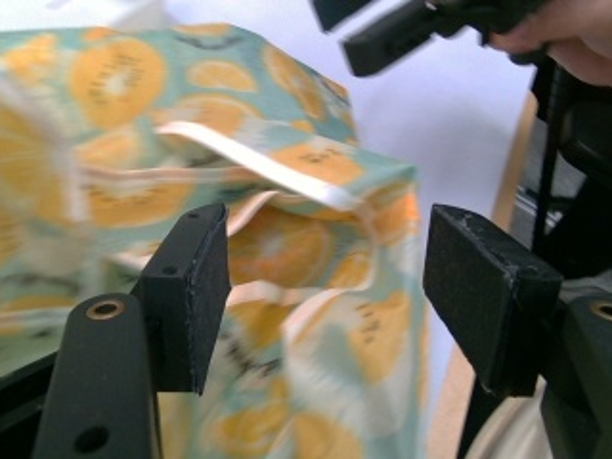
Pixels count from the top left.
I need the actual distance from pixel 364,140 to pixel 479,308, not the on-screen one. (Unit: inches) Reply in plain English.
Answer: approx 10.0 in
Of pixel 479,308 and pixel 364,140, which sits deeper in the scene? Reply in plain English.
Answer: Pixel 364,140 is deeper.
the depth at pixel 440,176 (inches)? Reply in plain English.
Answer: The depth is 13.0 in.
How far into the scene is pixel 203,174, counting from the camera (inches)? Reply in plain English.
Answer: It's about 6.9 in away.
